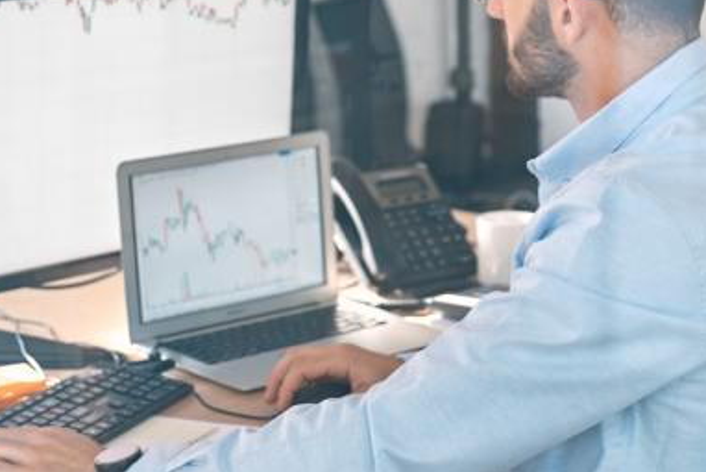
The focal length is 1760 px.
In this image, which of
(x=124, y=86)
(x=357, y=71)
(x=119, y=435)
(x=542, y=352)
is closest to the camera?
(x=542, y=352)

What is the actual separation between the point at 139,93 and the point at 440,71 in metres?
1.46

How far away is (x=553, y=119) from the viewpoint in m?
2.38

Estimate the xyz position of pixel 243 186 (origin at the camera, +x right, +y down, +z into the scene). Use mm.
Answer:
(-134, -61, 2142)

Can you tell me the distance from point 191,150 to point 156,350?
251 mm

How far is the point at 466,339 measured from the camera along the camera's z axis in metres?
1.50

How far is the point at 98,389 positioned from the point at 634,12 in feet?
2.26

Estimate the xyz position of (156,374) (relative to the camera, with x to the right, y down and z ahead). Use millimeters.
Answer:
(-216, 152, 1939)

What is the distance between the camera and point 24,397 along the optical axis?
1870 mm

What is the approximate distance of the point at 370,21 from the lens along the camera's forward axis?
348 centimetres

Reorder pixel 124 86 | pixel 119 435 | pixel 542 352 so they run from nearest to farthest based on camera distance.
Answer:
pixel 542 352
pixel 119 435
pixel 124 86

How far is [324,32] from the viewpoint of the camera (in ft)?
10.8

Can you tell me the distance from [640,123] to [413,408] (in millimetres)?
329

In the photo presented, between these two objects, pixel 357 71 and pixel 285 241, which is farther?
pixel 357 71

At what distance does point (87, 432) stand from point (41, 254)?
0.35 m

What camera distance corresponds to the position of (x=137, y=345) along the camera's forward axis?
206 centimetres

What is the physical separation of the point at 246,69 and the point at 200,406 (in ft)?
1.78

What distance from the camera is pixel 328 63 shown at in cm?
331

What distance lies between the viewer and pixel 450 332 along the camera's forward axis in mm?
1536

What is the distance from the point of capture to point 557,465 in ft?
5.25

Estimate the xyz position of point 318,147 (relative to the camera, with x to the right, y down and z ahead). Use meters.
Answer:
(-0.04, -0.11, 2.21)

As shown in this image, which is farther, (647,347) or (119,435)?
(119,435)
